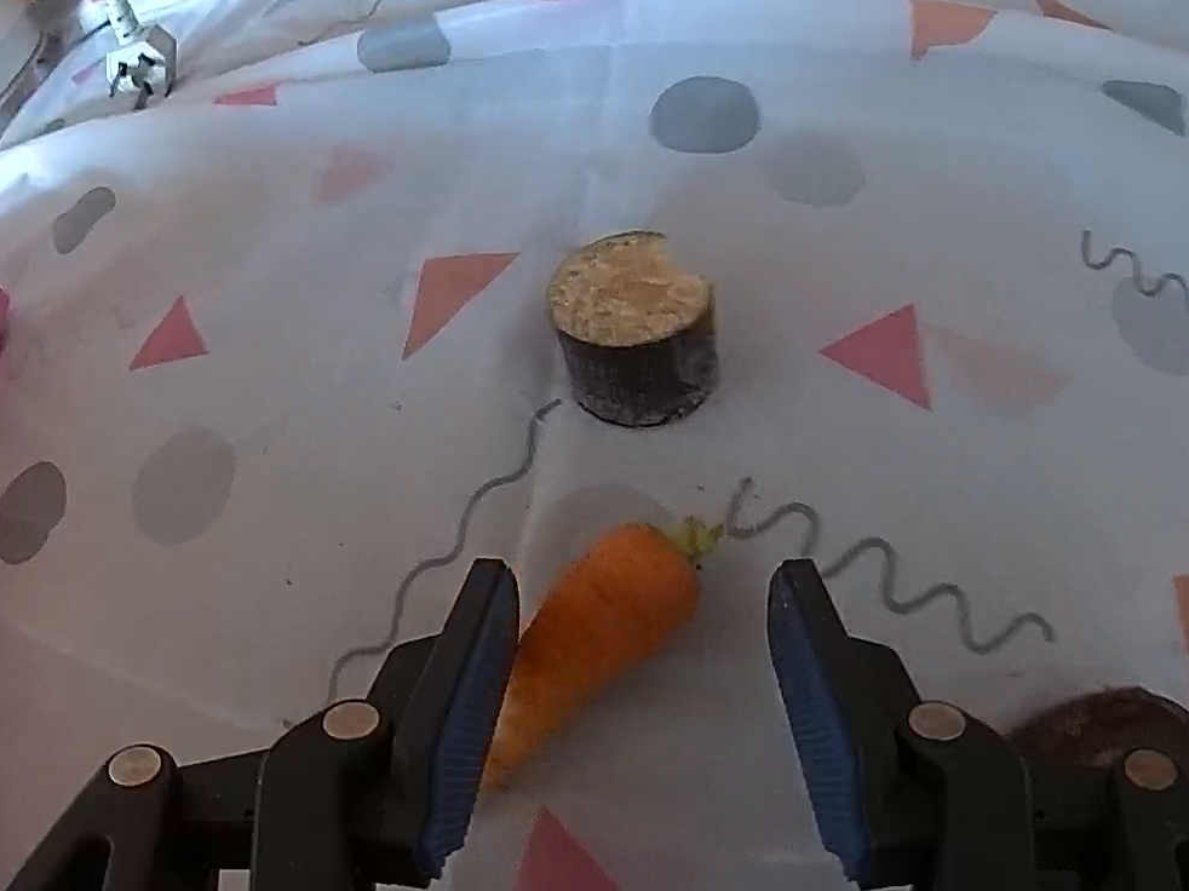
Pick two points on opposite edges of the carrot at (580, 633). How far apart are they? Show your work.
True span ≈ 1.9 cm
Endpoints: (544, 593), (621, 677)
Span in the image = √((621 − 544)² + (677 − 593)²) = 114 px
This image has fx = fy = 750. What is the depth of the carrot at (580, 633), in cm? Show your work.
Depth = focal length × true span ÷ span in the image = 750 × 1.9 ÷ 114 = 12.5 cm
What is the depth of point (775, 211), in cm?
18.1
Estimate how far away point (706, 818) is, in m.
0.11
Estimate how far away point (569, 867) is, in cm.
10.6
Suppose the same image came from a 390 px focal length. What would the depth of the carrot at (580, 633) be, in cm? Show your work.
Depth = focal length × true span ÷ span in the image = 390 × 1.9 ÷ 114 = 6.5 cm
